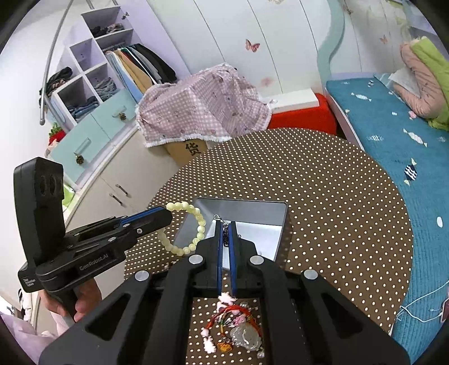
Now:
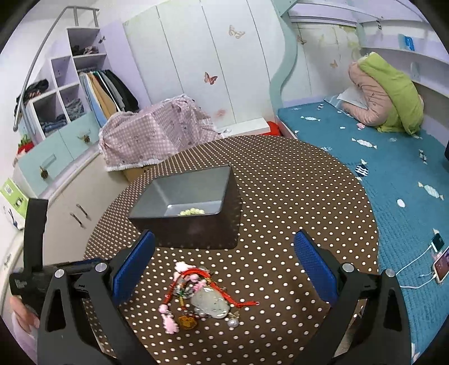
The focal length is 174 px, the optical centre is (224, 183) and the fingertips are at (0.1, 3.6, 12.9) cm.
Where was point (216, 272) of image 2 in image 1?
[256, 308]
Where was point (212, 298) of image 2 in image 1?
[248, 333]
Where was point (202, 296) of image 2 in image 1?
[240, 330]
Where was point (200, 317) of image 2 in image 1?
[235, 345]
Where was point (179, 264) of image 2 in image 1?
[223, 295]
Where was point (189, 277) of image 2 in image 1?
[231, 311]
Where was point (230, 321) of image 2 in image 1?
[259, 353]
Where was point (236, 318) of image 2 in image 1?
[264, 351]
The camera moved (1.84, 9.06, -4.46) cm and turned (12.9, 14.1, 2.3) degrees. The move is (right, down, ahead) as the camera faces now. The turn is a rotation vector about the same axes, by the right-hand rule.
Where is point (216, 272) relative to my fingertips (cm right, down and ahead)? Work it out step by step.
Match in image 1: (256, 308)
Lens distortion: too large to triangulate
Depth by eye ≈ 19.3 cm
Right of the camera ≈ -1.0 cm
Down from the camera ≈ 10.9 cm
Offset = (right, down, depth) - fingertips = (-1.0, 10.9, 19.3) - (0.1, 3.6, 12.9) = (-1.1, 7.3, 6.4) cm
Between the fingers? no
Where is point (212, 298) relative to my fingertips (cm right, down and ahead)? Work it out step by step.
Match in image 1: (248, 333)
Lens distortion: too large to triangulate
Depth by eye ≈ 15.4 cm
Right of the camera ≈ -1.3 cm
Down from the camera ≈ 12.1 cm
Offset = (right, down, depth) - fingertips = (-1.3, 12.1, 15.4) - (0.1, 3.6, 12.9) = (-1.4, 8.5, 2.5) cm
Between the fingers? no
